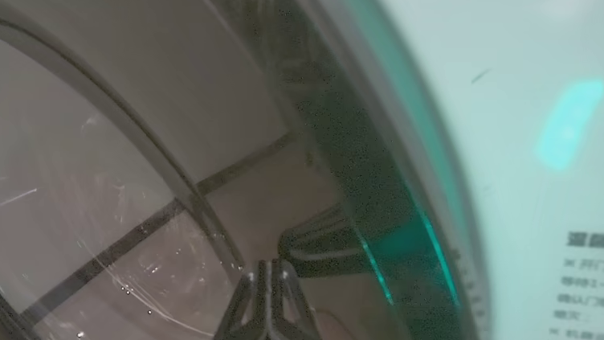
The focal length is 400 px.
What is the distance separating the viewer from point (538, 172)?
128 millimetres

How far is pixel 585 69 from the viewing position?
11.6cm

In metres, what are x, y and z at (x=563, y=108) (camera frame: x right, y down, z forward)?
(0.074, -0.017, 0.121)

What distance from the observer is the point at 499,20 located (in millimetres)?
120

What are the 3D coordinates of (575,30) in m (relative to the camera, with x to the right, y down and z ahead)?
(0.071, -0.036, 0.114)

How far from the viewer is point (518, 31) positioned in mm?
119

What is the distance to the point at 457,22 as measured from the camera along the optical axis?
12.5 cm

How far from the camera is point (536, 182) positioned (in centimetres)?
12.9

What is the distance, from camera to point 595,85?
0.117 m

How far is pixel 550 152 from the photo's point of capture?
4.95 inches
